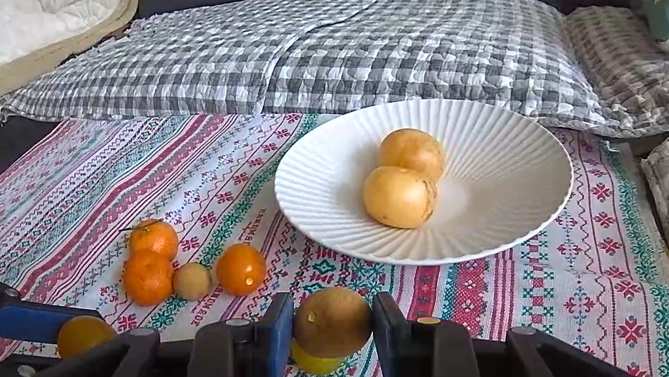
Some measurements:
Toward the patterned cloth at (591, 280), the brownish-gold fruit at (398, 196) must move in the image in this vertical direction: down.
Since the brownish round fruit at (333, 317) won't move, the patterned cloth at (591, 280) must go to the left in the image to meet it.
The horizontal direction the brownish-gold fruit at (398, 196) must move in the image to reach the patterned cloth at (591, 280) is right.
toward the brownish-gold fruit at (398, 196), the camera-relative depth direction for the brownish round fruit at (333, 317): farther
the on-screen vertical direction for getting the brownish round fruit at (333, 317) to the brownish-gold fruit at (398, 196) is up
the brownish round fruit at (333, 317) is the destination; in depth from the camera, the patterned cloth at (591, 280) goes closer
